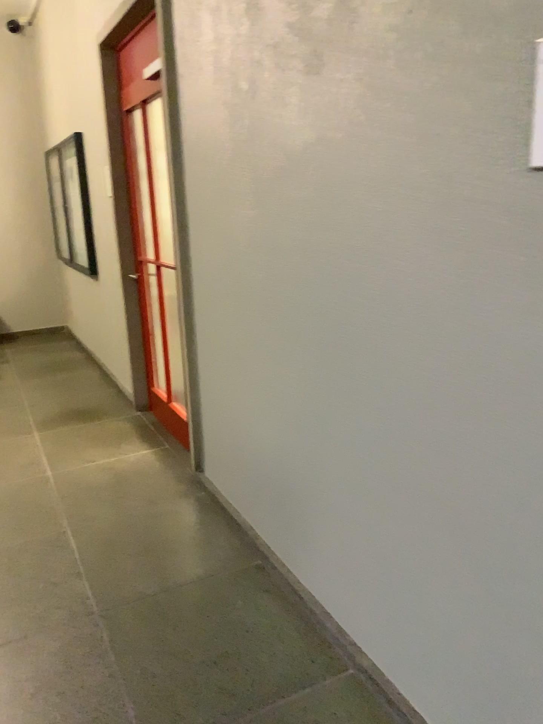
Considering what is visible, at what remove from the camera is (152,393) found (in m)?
4.02

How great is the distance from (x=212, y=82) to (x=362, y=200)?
1137 millimetres

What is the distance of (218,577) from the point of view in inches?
94.4

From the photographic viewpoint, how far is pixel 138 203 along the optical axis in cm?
383

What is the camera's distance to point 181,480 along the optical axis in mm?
3229

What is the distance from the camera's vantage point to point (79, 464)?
3459 mm

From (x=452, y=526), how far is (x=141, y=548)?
62.5 inches

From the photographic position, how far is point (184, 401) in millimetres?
3355

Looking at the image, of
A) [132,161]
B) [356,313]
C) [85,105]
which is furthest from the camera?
[85,105]

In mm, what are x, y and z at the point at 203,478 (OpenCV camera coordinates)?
(-352, 654, 3164)

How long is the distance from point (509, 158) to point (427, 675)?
1.31m

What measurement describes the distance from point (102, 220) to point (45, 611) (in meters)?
3.15

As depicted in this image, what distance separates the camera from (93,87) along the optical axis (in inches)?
178

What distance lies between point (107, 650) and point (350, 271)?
149 centimetres

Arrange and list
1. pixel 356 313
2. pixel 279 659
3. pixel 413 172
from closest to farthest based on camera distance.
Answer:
pixel 413 172 → pixel 356 313 → pixel 279 659

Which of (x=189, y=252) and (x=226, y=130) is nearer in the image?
(x=226, y=130)

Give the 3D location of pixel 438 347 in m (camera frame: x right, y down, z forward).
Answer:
(0.39, -0.01, 1.39)

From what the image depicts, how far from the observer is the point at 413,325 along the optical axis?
1459 mm

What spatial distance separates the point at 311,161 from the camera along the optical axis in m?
1.76

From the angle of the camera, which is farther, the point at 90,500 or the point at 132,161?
the point at 132,161

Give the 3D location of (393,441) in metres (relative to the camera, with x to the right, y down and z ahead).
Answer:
(0.33, 0.23, 1.60)

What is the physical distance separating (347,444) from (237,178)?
1.09 metres
